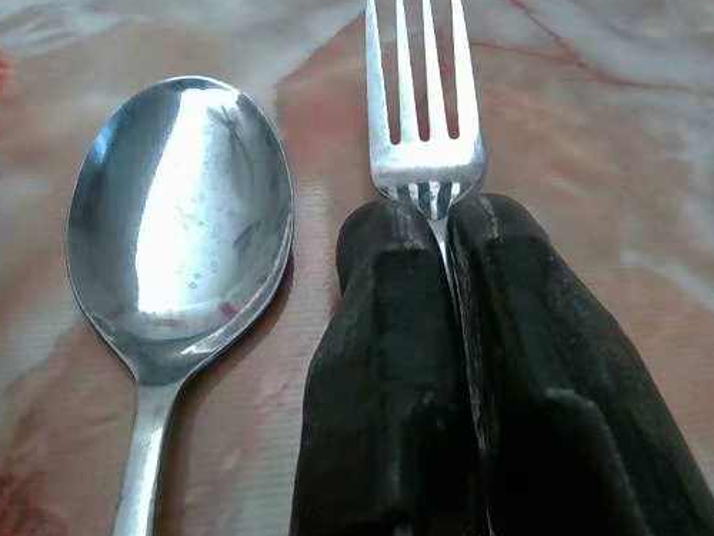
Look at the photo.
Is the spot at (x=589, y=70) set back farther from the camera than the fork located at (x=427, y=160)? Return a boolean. True
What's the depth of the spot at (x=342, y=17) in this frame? 0.162 metres.
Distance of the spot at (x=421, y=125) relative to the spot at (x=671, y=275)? 0.069 metres.
